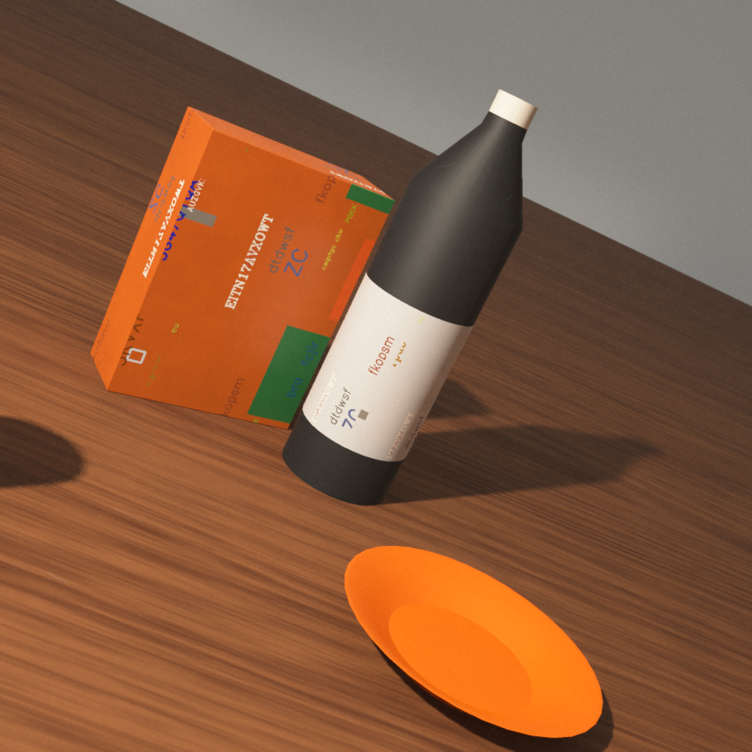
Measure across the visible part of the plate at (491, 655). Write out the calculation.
Actual span ≈ 16.9 cm
Edge pixels: (350, 561), (594, 724)
Span in the image = √((594 - 350)² + (724 - 561)²) = 293 px
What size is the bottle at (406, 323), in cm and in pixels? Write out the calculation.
Actual span ≈ 31.2 cm
Edge pixels: (322, 492), (519, 98)
Span in the image = √((519 - 322)² + (492 - 98)²) = 441 px
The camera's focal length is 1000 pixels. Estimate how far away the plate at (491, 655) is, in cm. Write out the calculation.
Distance = focal length × actual span / span in the image = 1000 × 16.9 / 293 = 57.7 cm
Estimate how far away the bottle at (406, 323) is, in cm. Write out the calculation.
Distance = focal length × actual span / span in the image = 1000 × 31.2 / 441 = 70.7 cm
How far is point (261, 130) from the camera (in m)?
2.576
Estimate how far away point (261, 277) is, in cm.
74.2
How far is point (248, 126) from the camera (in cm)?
252.9
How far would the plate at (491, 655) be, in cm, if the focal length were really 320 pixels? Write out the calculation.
Distance = focal length × actual span / span in the image = 320 × 16.9 / 293 = 18.5 cm
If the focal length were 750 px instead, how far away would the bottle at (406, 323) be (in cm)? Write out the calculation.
Distance = focal length × actual span / span in the image = 750 × 31.2 / 441 = 53.1 cm
